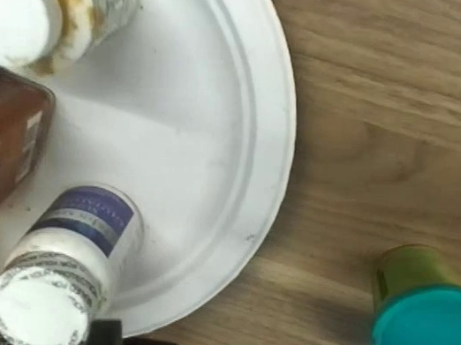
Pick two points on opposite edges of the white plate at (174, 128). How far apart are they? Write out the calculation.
True span ≈ 10.9 cm
Opposite edges: (58, 105), (280, 202)
Span in the image = √((280 - 58)² + (202 - 105)²) = 242 px
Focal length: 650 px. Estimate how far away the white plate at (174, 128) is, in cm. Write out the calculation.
Depth = focal length · true span / span in the image = 650 · 10.9 / 242 = 29.3 cm
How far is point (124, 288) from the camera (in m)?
0.320
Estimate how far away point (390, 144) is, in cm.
28.0
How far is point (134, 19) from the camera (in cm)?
27.1
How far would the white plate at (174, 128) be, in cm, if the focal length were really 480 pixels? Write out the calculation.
Depth = focal length · true span / span in the image = 480 · 10.9 / 242 = 21.6 cm
